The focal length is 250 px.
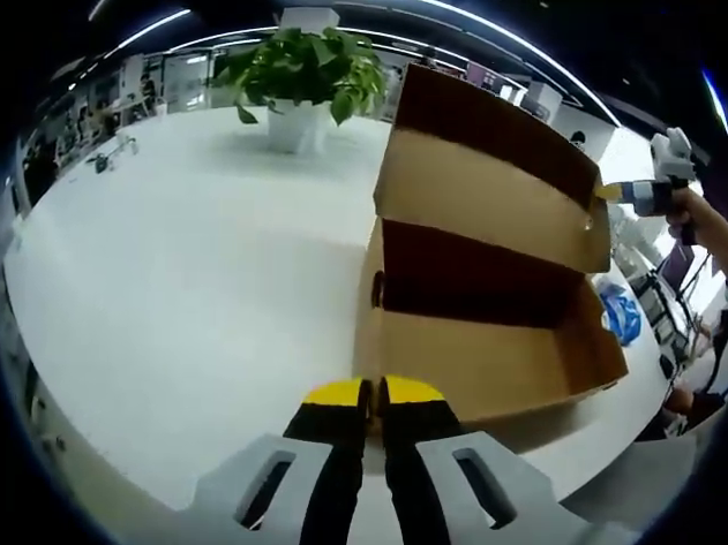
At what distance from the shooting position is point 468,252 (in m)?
0.210

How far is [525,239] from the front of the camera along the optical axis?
210 mm

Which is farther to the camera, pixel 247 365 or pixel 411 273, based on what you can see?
pixel 411 273

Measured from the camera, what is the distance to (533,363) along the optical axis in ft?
0.691

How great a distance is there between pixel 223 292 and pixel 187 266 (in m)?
0.068

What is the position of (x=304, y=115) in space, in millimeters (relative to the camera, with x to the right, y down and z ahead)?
(-126, -319, 413)

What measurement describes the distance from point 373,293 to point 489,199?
0.507ft

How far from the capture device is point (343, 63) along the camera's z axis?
34.1cm

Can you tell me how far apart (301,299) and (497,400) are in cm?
21.2

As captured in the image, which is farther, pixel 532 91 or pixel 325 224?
pixel 532 91

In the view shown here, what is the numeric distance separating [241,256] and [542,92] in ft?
22.809

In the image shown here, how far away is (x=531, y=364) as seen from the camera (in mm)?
209

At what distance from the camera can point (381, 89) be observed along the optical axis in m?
0.435

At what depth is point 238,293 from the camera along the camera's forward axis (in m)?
0.223

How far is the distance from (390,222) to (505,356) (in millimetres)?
180

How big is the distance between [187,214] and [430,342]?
0.367 metres

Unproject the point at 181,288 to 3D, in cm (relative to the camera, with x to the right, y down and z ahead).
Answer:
(-19.7, 1.8, 20.9)

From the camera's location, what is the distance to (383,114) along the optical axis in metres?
2.574

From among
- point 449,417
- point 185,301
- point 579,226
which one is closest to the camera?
point 449,417

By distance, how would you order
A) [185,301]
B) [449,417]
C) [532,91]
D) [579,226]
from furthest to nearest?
[532,91] → [579,226] → [185,301] → [449,417]

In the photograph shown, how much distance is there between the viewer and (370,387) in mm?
105

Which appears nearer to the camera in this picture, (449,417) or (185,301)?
(449,417)

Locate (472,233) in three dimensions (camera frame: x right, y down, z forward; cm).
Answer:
(9.7, -3.5, 20.1)
